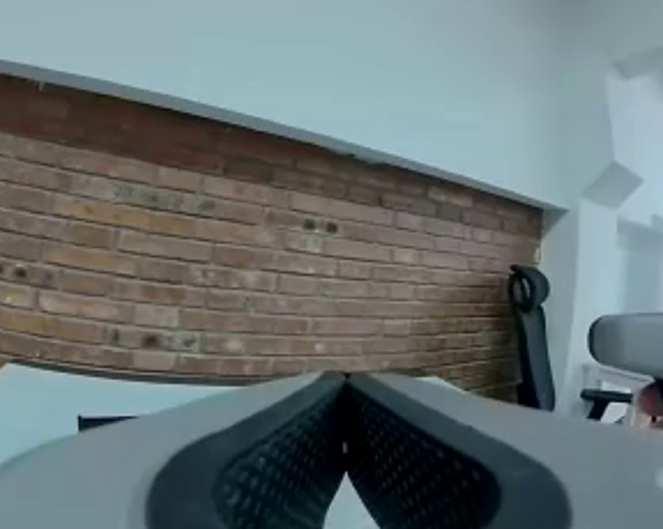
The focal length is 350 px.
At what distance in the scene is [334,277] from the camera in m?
1.022

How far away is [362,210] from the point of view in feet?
3.416

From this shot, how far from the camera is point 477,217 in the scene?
1255mm

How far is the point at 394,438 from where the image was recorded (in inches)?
3.31

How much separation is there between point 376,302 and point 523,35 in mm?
1274

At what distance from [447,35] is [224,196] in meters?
0.900

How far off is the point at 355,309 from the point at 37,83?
106.4 cm

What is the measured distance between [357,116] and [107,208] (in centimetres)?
67.7

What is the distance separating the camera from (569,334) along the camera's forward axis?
1.306 m

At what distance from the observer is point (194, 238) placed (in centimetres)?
84.4

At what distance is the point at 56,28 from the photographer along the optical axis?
52.9 cm

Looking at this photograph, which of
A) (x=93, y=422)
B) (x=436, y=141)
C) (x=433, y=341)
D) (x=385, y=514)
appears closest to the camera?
(x=385, y=514)

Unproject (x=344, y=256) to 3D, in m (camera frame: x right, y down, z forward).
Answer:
(0.037, -0.023, 1.029)

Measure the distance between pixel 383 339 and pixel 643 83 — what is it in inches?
85.40

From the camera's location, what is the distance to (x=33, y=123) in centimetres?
64.2

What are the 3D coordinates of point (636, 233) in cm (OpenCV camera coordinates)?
(182.6, -12.0, 168.3)

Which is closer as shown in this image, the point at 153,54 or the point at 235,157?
the point at 153,54

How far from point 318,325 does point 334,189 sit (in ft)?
1.308

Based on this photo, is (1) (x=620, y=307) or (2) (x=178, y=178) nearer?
(2) (x=178, y=178)

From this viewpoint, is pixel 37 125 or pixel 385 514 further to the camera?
pixel 37 125

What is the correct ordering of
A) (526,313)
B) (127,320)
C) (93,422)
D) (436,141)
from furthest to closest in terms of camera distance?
(526,313) > (436,141) > (127,320) > (93,422)

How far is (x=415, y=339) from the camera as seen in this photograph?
3.828ft

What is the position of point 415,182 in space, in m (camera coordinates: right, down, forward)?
(0.282, -0.270, 1.118)
